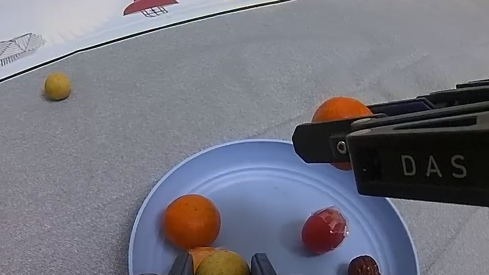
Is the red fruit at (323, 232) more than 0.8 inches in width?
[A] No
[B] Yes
[B]
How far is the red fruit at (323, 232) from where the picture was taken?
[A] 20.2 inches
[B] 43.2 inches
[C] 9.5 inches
[C]
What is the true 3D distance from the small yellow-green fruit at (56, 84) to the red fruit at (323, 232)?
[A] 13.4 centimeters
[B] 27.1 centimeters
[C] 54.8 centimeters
[B]
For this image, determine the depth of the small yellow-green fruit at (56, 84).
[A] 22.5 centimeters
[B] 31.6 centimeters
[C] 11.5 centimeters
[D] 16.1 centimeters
[B]
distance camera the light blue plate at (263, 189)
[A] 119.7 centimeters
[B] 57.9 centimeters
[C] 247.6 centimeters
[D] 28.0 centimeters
[D]
